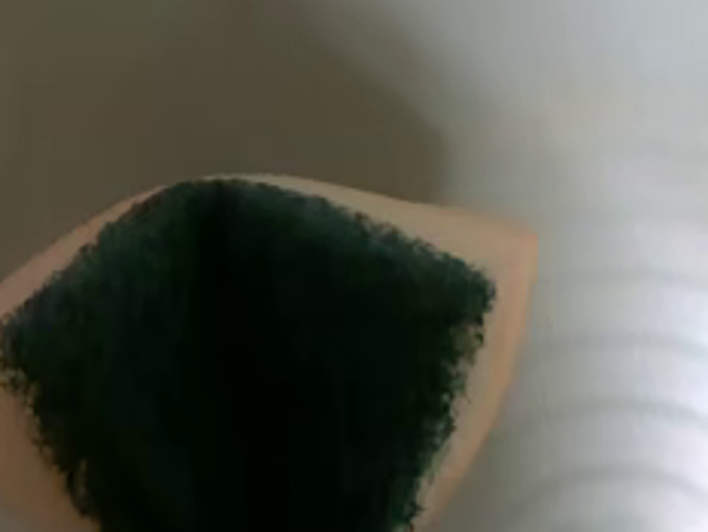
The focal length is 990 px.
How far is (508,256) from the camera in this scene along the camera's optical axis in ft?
0.359

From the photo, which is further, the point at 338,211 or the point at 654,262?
the point at 654,262

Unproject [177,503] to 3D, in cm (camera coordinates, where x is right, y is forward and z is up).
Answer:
(-1.3, 7.2, -1.7)

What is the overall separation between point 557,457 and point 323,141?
4.2cm

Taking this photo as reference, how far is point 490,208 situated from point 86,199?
4.3 cm

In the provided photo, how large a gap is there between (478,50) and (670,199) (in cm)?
2.6

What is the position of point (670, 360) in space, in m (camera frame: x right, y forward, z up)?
(0.033, 0.109, -0.010)

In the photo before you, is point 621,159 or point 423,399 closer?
point 423,399

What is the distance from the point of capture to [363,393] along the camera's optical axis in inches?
3.00

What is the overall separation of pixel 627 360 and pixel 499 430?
15mm

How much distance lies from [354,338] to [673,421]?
1.87 inches

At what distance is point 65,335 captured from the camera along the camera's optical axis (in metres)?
0.073

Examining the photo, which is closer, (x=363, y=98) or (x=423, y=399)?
(x=423, y=399)

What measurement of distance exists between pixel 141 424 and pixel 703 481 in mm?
64

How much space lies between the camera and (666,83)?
0.360ft

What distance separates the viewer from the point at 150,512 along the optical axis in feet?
0.235

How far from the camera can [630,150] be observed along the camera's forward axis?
110 millimetres

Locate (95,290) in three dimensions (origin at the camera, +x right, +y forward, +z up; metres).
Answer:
(-0.020, 0.075, -0.002)

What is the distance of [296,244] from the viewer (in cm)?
7.8

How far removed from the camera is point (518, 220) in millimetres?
110

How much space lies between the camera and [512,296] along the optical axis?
10.9cm
